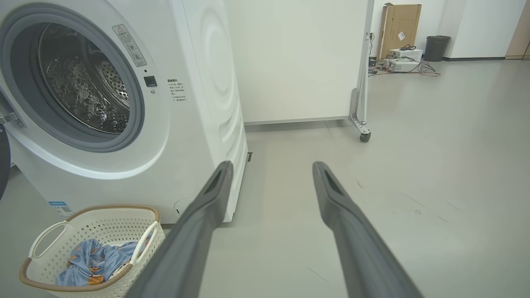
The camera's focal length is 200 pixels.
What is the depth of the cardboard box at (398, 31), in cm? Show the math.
Physical span ≈ 45.4 cm
Edges: (380, 29), (415, 34)
Span in the image = √((415 − 380)² + (34 − 29)²) = 35 px
Distance from the camera = focal length × physical span / span in the image = 200 × 45.4 / 35 = 259.4 cm
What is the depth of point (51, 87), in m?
0.52
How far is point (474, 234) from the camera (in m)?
0.55
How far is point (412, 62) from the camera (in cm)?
204.3
